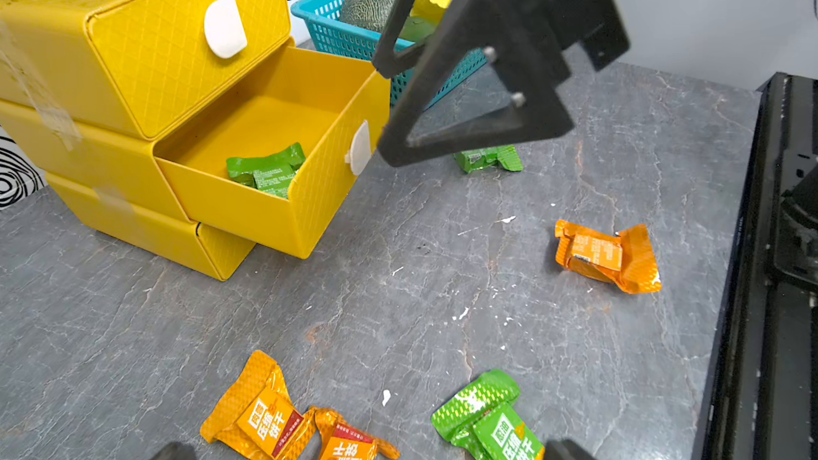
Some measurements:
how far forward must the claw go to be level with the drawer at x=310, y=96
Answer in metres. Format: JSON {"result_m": 0.358}
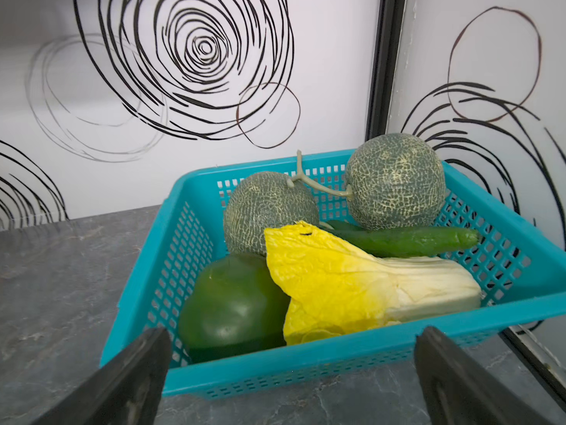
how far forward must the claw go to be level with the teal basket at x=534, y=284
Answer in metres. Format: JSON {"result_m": 0.100}
